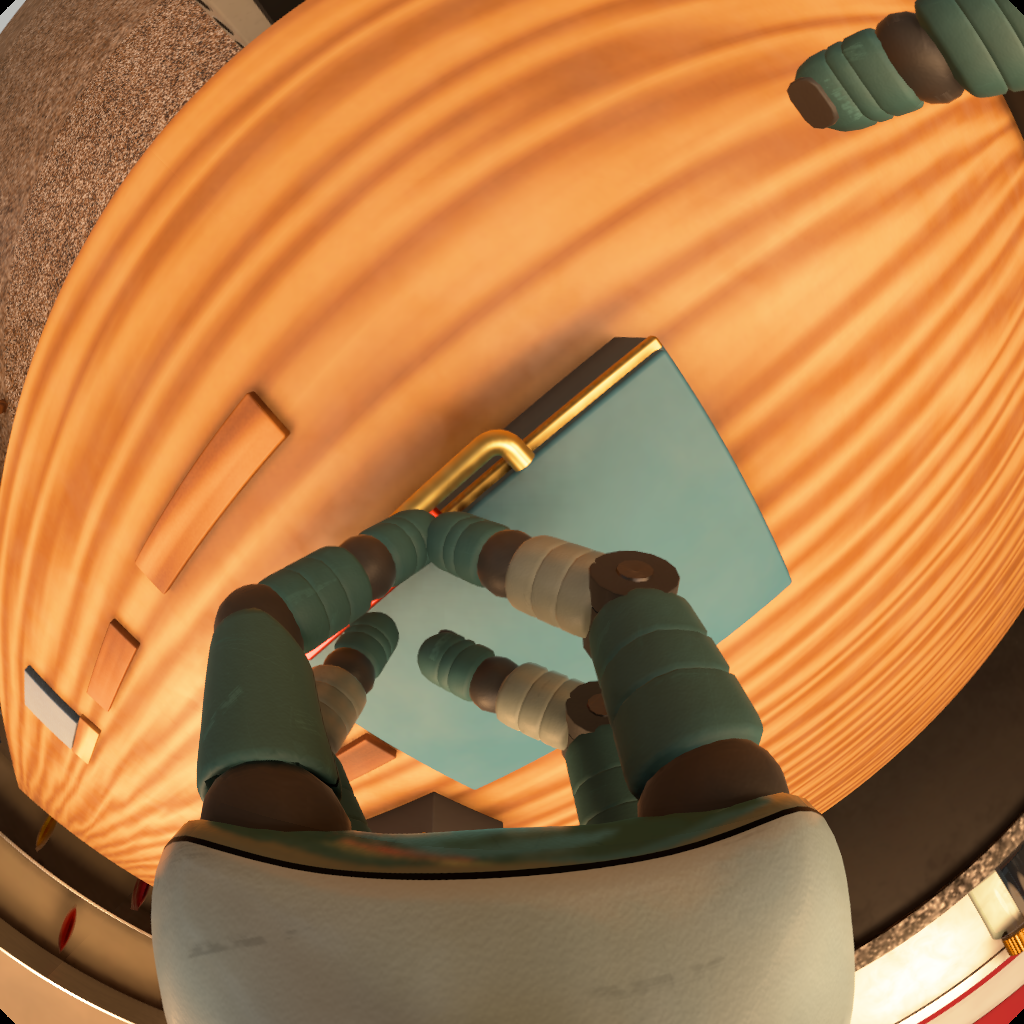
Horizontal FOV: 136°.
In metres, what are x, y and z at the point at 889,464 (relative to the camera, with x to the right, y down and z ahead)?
(0.272, -0.034, 0.225)

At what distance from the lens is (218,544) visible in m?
0.208

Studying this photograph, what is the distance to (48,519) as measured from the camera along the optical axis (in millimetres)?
187

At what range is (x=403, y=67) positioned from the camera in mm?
121

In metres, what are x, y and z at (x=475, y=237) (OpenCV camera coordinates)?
(-0.016, -0.121, 0.163)

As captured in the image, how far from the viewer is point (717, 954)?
1.7cm

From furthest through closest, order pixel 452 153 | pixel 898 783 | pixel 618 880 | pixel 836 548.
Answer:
pixel 898 783
pixel 836 548
pixel 452 153
pixel 618 880

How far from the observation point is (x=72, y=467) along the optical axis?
177 millimetres

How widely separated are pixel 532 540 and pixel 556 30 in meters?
0.248

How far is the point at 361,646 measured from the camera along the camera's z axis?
0.378ft

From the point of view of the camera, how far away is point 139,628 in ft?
0.746

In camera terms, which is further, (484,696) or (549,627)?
(549,627)

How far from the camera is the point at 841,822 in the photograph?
23.76 inches

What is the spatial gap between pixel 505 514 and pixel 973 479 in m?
0.457

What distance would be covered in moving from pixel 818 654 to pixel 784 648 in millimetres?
52

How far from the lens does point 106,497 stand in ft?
0.619

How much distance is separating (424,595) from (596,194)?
0.192 metres

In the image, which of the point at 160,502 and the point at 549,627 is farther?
the point at 160,502

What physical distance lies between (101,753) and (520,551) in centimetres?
62.7

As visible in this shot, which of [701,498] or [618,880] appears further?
[701,498]

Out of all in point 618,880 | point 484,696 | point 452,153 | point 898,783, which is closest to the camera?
point 618,880

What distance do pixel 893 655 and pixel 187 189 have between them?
68.8cm

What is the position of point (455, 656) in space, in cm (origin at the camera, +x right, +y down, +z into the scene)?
(-1.5, 4.0, 11.3)
